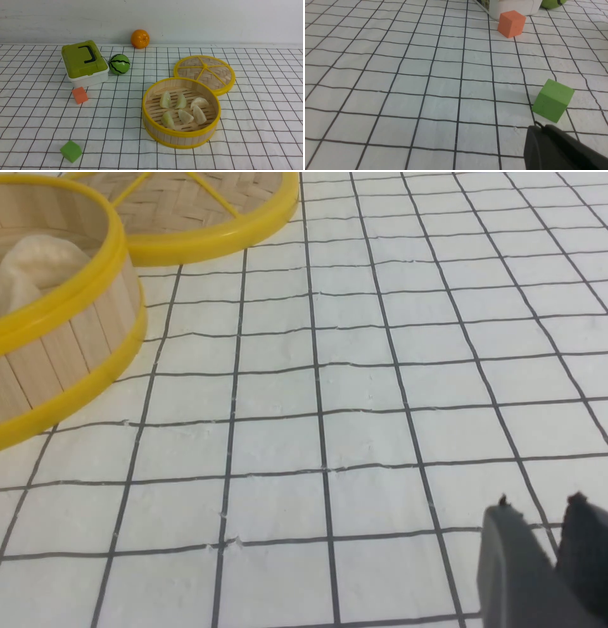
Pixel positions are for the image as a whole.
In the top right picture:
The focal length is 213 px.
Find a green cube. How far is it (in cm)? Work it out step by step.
Position in the image: (551, 100)
Opposite edges: (544, 117), (561, 83)
Apparent span = √((561 - 544)² + (117 - 83)²) = 38 px
Real span ≈ 4.9 cm
Distance = focal length × real span / apparent span = 213 × 4.9 / 38 = 27.5 cm
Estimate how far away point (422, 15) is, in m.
0.47
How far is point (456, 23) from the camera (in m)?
0.45
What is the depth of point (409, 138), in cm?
24.2
